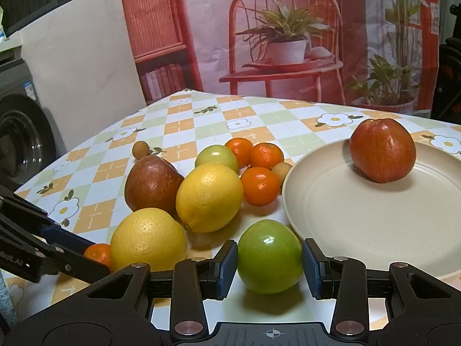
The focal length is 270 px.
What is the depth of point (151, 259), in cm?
16.9
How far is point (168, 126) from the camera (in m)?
0.471
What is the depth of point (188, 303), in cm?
6.7
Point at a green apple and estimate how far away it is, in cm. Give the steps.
Position in the image: (269, 250)
Edges: (267, 219), (271, 293)
Span in the image = √((271 - 267)² + (293 - 219)²) = 74 px
True span ≈ 4.2 cm
Depth = focal length · true span / span in the image = 270 · 4.2 / 74 = 15.3 cm
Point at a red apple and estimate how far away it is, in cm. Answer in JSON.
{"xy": [383, 151], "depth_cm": 23.8}
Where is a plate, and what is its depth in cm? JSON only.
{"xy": [434, 219], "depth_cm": 20.9}
